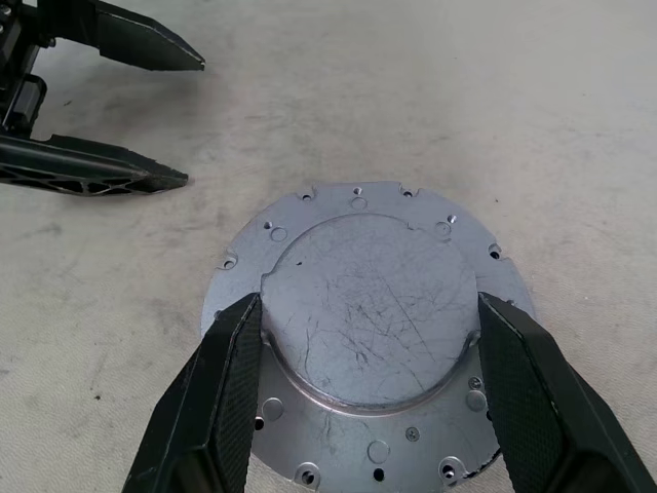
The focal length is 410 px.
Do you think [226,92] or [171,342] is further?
[226,92]

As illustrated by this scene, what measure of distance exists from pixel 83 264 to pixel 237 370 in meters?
0.11

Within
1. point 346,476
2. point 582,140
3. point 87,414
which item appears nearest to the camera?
point 346,476

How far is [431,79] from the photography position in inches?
8.23

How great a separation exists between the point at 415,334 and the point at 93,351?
10.8cm

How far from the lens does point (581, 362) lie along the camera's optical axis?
0.415 ft

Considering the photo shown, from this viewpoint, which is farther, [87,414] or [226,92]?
[226,92]

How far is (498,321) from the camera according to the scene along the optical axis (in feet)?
0.29

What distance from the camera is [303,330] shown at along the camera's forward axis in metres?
0.10

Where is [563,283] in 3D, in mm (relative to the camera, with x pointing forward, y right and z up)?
(141, 85, -13)

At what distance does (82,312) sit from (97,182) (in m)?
0.05

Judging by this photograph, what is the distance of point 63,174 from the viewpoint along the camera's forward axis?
142 millimetres

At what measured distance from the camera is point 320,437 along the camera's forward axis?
0.09 m

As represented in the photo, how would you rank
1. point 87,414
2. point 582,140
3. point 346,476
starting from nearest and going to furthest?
point 346,476, point 87,414, point 582,140

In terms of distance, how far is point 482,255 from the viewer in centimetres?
11.4

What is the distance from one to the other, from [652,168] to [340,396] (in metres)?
0.17

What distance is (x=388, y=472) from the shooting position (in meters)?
0.09

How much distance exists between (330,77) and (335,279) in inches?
5.73

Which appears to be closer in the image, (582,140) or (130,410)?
(130,410)

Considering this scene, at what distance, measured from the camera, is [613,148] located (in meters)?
0.17

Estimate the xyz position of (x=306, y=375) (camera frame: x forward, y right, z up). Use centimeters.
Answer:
(9.5, -0.4, -3.0)

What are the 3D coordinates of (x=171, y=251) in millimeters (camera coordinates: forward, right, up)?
(157, -58, -2)

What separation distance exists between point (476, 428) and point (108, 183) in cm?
14.9
